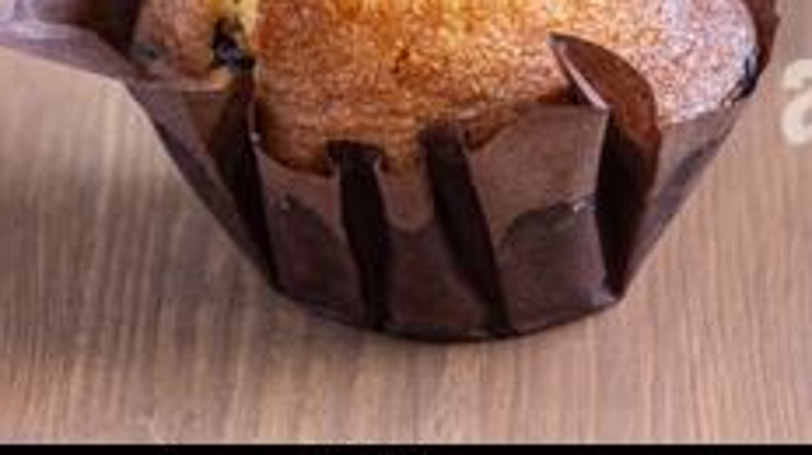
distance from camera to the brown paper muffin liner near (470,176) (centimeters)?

65.5

